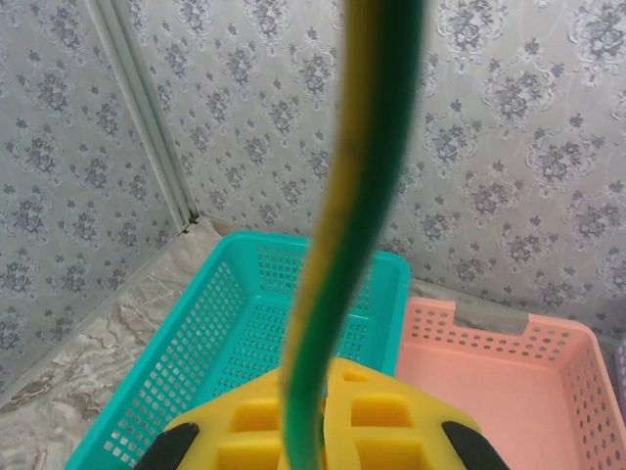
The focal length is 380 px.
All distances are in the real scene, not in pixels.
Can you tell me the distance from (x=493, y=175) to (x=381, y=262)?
6.65 inches

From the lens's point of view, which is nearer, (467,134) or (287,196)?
(467,134)

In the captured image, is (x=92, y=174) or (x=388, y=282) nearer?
(x=388, y=282)

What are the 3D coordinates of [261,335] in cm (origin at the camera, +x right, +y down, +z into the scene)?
(-7.4, 14.0, 53.5)

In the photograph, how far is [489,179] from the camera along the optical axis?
1.496 feet

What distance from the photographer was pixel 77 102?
544 millimetres

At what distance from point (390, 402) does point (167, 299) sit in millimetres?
590

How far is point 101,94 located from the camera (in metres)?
0.57

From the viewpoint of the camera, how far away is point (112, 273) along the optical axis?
67.7 centimetres

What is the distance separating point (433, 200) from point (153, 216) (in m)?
0.52

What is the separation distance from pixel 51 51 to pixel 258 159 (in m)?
0.30

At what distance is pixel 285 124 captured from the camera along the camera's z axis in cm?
54.5

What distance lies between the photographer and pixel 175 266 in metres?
0.66

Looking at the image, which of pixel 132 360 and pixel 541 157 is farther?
pixel 132 360

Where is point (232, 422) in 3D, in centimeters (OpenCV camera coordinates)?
(-1.4, 3.3, 6.7)

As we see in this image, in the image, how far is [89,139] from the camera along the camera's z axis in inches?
22.56

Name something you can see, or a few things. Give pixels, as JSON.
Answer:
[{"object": "green-and-yellow cable", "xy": [357, 196]}]

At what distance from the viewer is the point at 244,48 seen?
1.631 feet
